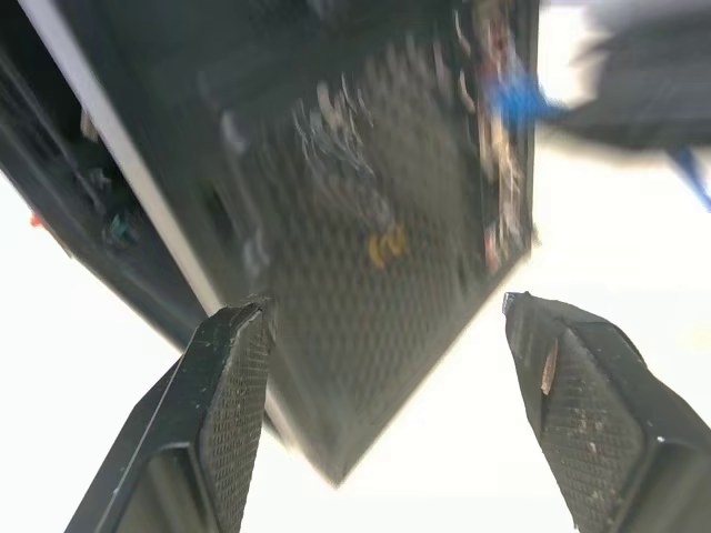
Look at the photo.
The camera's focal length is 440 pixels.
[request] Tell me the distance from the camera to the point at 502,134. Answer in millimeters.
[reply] 206
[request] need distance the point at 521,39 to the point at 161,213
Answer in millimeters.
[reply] 171
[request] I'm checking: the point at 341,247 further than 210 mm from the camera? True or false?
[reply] False.
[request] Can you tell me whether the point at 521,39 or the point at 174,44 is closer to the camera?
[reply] point at 174,44
